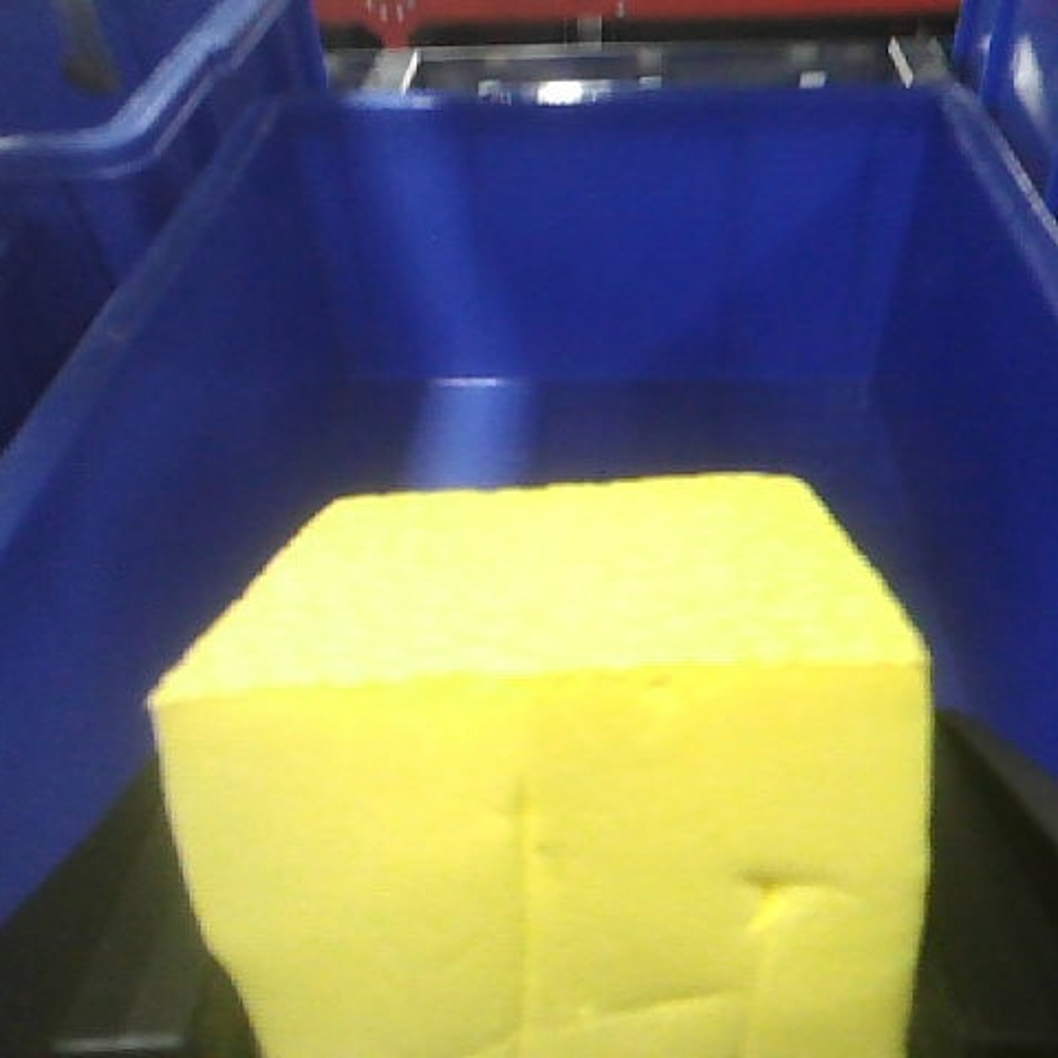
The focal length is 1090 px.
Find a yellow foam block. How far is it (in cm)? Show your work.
Position in the image: (547, 748)
Opposite edges: (159, 765), (931, 765)
Size in pixels = 931 - 159 = 772 px
Physical size ~ 5.3 cm
Distance from the camera = focal length * physical size / size in pixels = 1090 * 5.3 / 772 = 7.5 cm
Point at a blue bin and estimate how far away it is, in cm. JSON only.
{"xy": [589, 245], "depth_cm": 59.3}
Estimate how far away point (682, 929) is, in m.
0.079
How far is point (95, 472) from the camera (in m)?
0.358
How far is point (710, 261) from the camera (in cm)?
59.6
